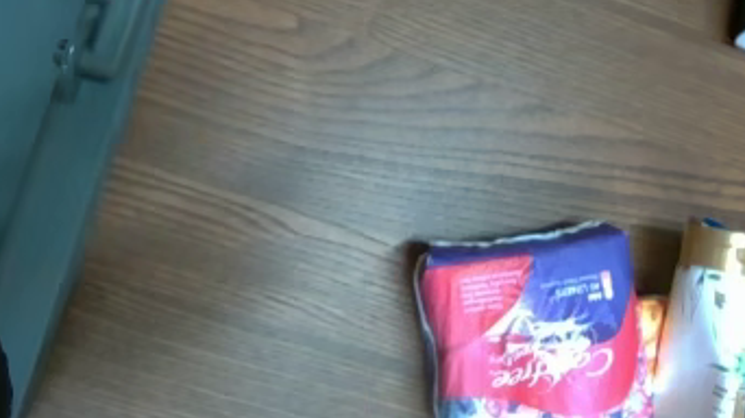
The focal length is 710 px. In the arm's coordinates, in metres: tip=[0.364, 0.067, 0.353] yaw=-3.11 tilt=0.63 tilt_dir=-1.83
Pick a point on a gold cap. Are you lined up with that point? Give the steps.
Gold cap: at (719, 249)
Spot straight below the gripper: (246, 255)
Gap right in the image ≈ 0.282 m
Gap up in the image ≈ 0.006 m
Image right, in the arm's axes = (cos(yaw), sin(yaw)) = (cos(-3.11), sin(-3.11)) = (-1.000, -0.032)
Image up, in the arm's axes = (-sin(yaw), cos(yaw)) = (0.032, -1.000)
Move = gap right · image right + gap up · image up = 0.282 · (-1.000, -0.032) + 0.006 · (0.032, -1.000) = (-0.282, -0.015) m
Target = tip + move = (0.364, 0.067) + (-0.282, -0.015) = (0.082, 0.052) m
Distance to move = √((-0.282)² + (-0.015)²) = 0.282 m
Lined up (within 0.02 m)? 0.282 ≥ 0.02, so no
